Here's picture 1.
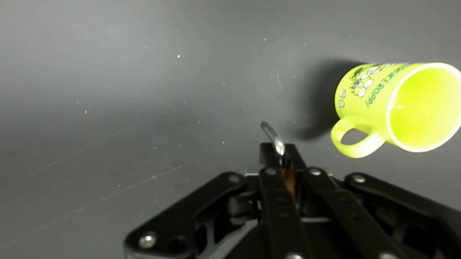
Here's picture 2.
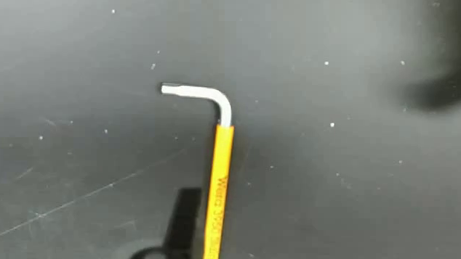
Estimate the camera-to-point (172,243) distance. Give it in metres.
0.125
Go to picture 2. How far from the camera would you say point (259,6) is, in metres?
0.249
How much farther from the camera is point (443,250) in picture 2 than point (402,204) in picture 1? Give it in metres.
0.191
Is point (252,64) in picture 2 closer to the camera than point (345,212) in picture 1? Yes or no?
no
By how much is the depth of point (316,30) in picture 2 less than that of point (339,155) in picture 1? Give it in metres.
0.107
